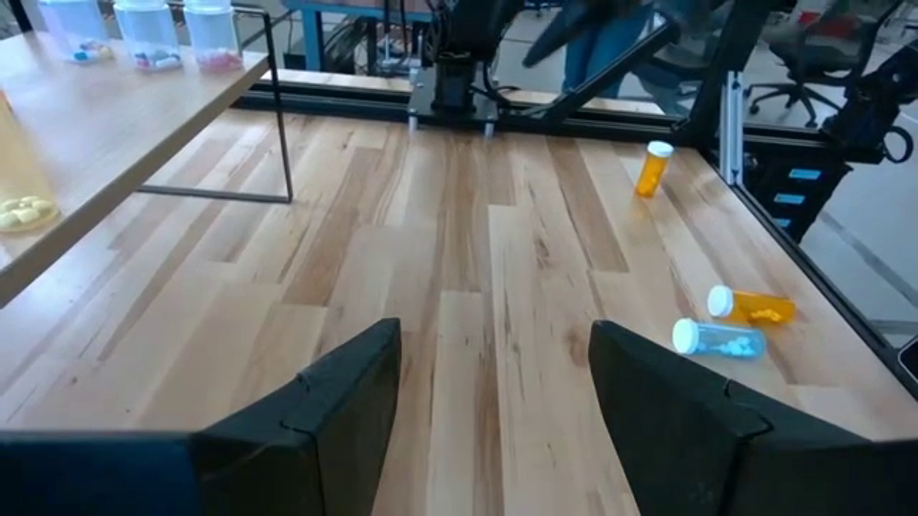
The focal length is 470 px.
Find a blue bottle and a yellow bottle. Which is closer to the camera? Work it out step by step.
Blue bottle: pixel (699, 337), depth ≈ 34.6 cm
Yellow bottle: pixel (735, 306), depth ≈ 38.2 cm
Comparison: 34.6 < 38.2
Closer: blue bottle
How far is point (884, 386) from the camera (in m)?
0.348
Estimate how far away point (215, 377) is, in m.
0.306
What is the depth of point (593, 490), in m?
0.269
